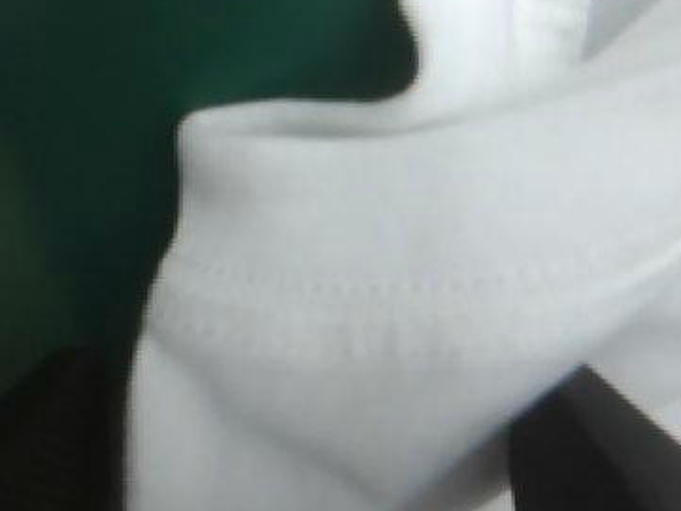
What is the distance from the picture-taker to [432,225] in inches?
4.01

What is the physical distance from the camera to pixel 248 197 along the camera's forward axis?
10.3cm

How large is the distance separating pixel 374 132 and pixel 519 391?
3.3 centimetres

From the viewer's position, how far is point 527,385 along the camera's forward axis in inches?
4.17

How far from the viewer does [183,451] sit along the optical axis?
0.355 ft

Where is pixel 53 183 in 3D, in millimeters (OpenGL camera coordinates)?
(-35, 9, -113)

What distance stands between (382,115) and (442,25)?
12mm

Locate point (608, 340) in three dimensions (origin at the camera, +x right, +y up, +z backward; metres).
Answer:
(0.032, -0.010, -0.116)

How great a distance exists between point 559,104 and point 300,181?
0.030m

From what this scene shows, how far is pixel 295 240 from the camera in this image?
0.103 metres

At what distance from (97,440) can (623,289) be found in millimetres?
63

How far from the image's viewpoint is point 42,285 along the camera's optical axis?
0.393 feet

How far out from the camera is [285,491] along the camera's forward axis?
111 millimetres

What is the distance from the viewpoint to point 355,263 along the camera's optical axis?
4.05 inches

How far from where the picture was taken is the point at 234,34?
10.6 centimetres

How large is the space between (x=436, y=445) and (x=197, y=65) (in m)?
0.052

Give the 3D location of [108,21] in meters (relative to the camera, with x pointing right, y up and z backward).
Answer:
(-0.027, 0.027, -0.104)
